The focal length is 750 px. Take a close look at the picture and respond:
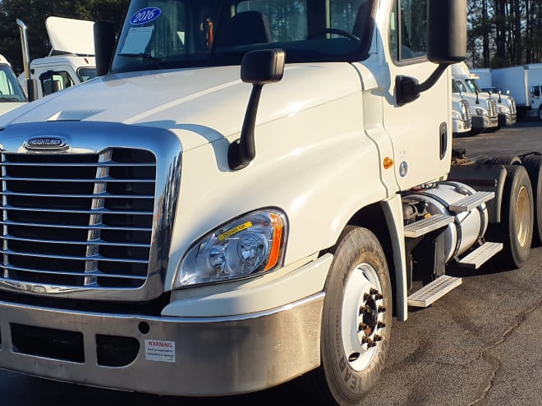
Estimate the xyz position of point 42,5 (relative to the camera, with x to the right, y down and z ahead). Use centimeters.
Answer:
(-1332, -1155, 4328)

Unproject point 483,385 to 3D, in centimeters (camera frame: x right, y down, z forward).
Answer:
(126, 108, 445)

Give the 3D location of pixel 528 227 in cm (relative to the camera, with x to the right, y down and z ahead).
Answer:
(269, 26, 772)

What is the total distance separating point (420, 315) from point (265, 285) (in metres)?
2.81

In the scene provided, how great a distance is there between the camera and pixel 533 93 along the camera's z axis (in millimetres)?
37485

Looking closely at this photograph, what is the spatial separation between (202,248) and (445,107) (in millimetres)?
2885

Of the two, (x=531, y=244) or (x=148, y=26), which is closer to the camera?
(x=148, y=26)

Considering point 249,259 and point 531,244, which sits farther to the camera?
point 531,244

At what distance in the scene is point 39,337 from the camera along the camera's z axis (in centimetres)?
371

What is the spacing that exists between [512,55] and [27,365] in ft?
174

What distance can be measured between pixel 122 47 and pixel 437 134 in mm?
2359

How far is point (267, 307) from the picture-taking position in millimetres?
3425

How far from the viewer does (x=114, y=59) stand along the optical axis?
5.28 metres

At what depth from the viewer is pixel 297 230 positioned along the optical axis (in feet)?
11.6

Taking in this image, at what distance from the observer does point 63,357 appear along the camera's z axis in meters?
3.66

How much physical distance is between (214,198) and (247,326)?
2.00 ft

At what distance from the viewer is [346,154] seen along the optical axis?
4.09 m

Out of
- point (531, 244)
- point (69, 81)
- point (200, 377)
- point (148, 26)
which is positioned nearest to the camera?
point (200, 377)

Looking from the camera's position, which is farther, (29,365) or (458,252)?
(458,252)

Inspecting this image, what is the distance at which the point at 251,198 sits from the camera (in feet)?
11.5

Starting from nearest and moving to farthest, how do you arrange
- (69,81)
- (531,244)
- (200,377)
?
(200,377)
(531,244)
(69,81)

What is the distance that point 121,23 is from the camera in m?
5.61

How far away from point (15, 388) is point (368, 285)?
240 centimetres
